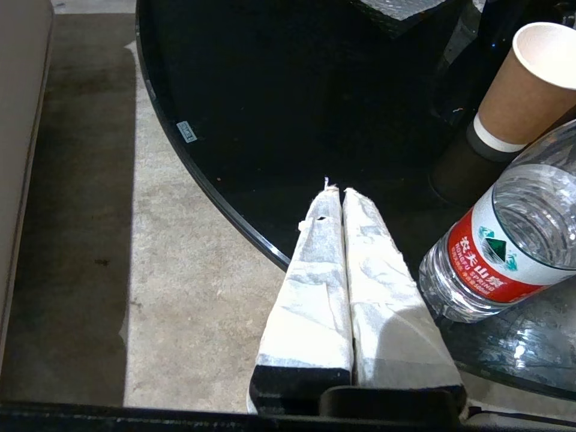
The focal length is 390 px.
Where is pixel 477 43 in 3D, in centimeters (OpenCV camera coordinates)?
(22.8, -20.7, 45.9)

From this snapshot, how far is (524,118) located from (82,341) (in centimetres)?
72.1

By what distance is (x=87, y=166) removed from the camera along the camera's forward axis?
0.844 metres

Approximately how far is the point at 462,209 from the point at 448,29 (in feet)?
0.854

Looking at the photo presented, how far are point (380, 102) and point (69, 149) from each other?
2.407 ft

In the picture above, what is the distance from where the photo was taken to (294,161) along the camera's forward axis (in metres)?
0.354

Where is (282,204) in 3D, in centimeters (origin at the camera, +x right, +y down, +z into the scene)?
(-0.5, -0.9, 32.9)

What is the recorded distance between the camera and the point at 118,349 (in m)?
0.671

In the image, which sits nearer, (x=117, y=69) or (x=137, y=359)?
(x=137, y=359)

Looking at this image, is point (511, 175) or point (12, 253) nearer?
point (511, 175)

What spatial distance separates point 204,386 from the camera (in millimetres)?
651

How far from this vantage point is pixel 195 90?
385 millimetres

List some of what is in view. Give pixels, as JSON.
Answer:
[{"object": "water bottle", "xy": [549, 228]}]

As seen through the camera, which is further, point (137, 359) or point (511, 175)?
point (137, 359)

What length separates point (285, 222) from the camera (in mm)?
320

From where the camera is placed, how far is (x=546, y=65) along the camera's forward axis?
1.055 ft

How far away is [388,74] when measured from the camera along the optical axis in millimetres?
424

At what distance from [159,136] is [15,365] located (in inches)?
20.38
